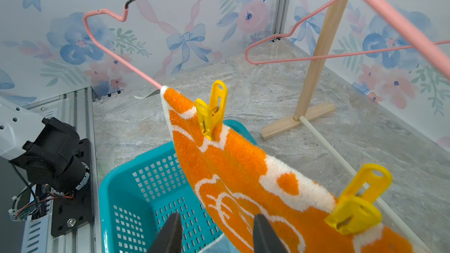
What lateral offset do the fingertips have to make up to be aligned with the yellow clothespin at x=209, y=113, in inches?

0.4 inches to the left

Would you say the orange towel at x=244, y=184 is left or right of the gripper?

Right

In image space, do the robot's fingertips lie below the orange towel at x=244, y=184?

Yep

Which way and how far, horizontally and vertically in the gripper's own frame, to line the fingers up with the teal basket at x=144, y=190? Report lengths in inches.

5.8 inches to the left; 8.4 inches down

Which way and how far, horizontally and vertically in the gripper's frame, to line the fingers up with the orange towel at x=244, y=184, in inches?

0.7 inches to the right; 1.7 inches down

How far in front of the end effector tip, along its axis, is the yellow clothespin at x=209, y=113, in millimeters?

78 millimeters

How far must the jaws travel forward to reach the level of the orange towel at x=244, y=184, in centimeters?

6.4 centimeters

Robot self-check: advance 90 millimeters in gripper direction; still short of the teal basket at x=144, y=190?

Yep

